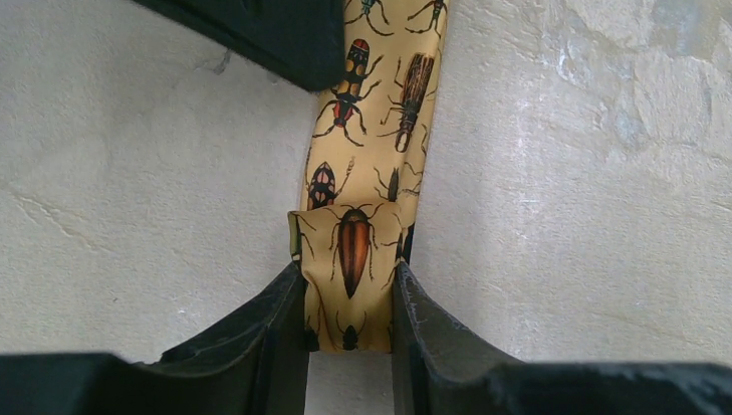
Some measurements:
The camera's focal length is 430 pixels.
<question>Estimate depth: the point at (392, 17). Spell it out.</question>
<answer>Fifteen centimetres</answer>
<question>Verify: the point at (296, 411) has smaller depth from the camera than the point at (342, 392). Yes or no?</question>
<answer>Yes</answer>
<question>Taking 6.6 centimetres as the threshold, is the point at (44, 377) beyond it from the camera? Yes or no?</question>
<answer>No</answer>
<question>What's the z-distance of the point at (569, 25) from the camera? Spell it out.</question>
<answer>Sixteen centimetres</answer>
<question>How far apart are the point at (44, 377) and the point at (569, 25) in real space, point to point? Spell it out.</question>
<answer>Eighteen centimetres</answer>
